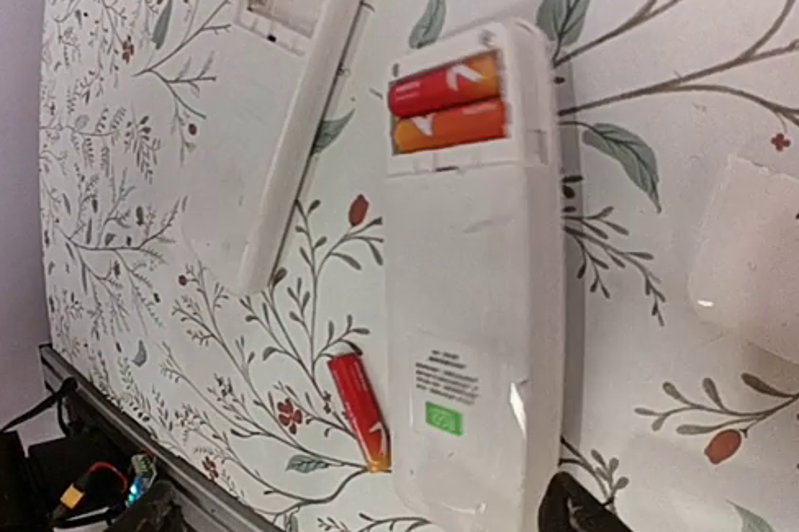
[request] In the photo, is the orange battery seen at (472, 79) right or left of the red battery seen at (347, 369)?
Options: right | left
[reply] right
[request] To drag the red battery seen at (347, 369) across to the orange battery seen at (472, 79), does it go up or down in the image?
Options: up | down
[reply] up
